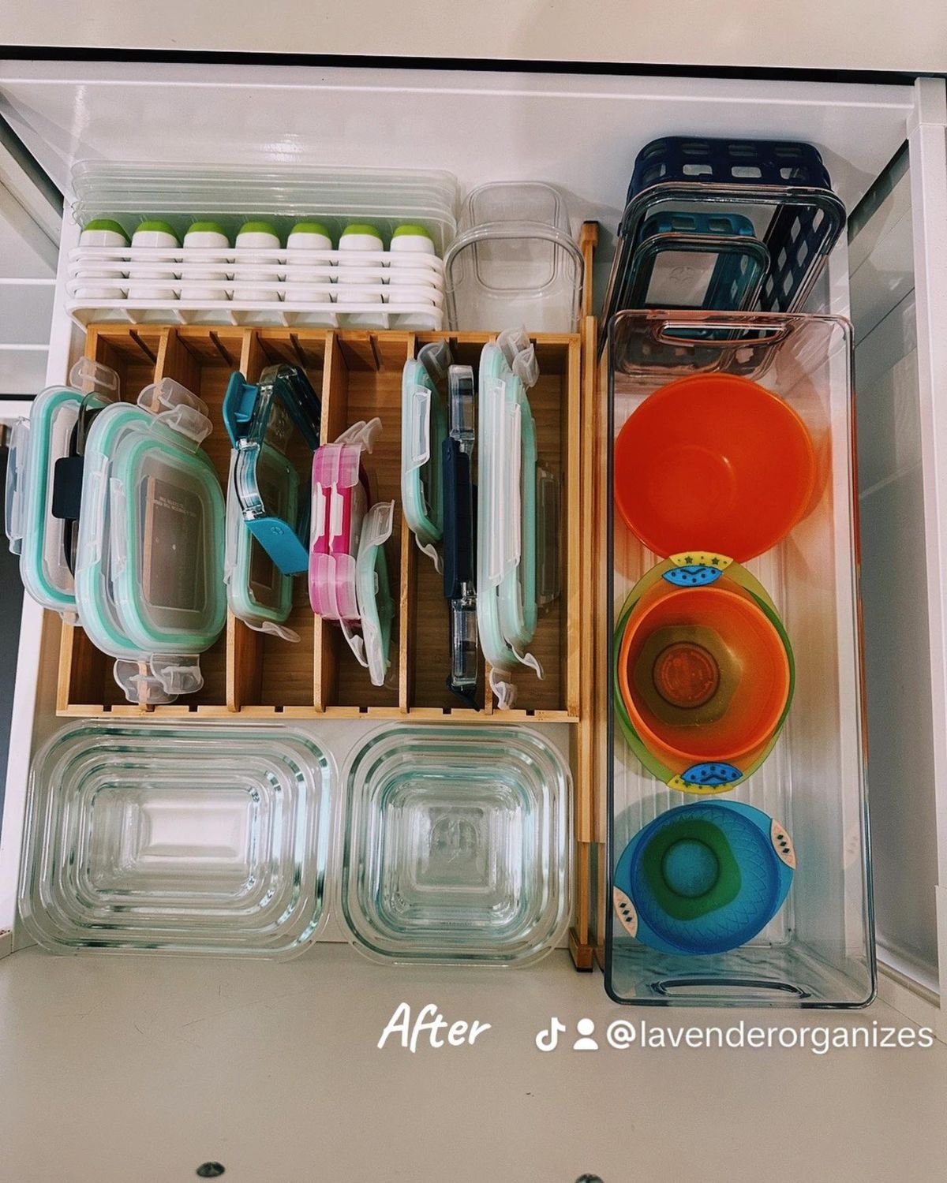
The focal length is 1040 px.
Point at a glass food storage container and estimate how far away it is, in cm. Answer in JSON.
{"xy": [177, 839], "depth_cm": 77.8}
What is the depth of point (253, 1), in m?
0.602
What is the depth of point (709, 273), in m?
0.762
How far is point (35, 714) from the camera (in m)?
0.753
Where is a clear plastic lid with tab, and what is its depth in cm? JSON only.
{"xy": [461, 534], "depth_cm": 68.4}
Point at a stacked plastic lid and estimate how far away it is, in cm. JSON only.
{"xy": [264, 195], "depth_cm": 74.0}
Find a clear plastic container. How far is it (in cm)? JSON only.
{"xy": [824, 681], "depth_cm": 73.3}
